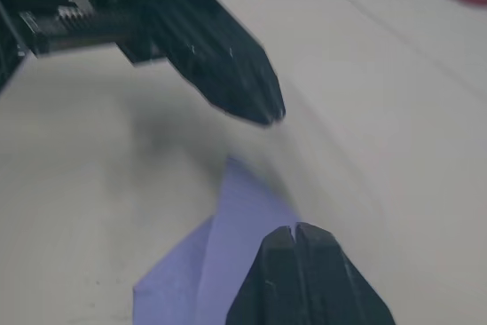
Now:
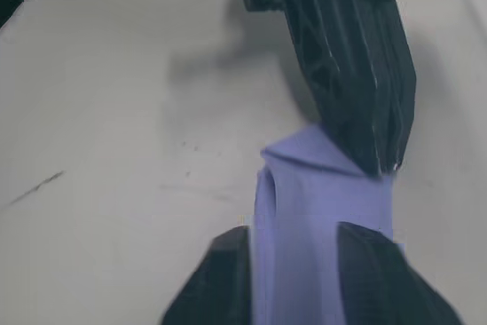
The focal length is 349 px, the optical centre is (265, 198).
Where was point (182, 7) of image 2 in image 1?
[75, 149]
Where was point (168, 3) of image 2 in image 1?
[63, 149]
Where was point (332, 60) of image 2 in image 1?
moved
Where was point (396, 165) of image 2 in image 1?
moved
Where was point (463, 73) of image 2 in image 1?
[297, 154]
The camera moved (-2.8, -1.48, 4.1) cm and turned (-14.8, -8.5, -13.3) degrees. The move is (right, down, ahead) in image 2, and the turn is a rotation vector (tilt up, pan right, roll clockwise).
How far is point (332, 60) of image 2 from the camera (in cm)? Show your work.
In image 1: it moved, so can't triangulate
Depth by eye ≈ 10.7 cm
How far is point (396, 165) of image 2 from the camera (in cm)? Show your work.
In image 1: it moved, so can't triangulate
Depth by eye ≈ 11.6 cm
